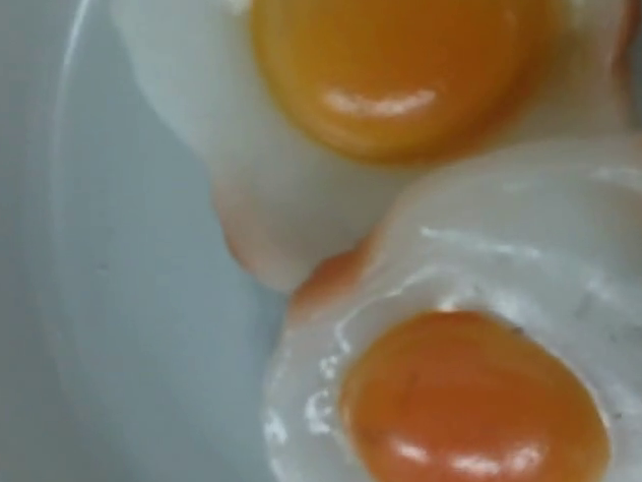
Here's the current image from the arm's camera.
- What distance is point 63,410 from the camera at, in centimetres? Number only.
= 15.5
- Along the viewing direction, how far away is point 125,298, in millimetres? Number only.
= 153
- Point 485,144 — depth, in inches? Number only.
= 4.9
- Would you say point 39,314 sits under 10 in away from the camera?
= Yes.
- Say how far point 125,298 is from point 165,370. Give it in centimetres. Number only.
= 1.4
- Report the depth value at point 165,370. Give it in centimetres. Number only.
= 15.6
